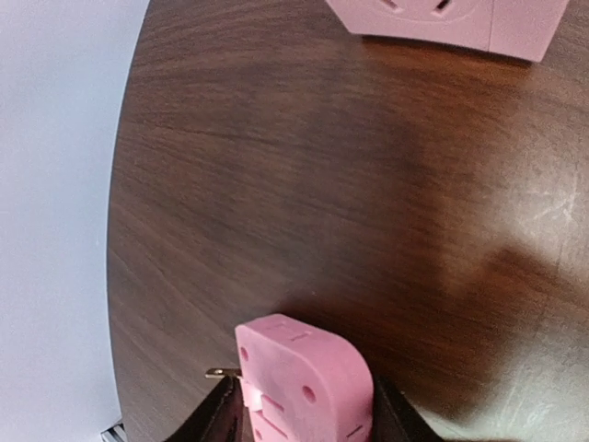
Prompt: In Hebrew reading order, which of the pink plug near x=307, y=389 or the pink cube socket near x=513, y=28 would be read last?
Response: The pink plug

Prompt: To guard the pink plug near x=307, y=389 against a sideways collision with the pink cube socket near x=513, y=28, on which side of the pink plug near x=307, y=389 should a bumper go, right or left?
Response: Right

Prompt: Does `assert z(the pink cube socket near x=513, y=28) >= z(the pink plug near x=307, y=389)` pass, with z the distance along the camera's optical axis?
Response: No

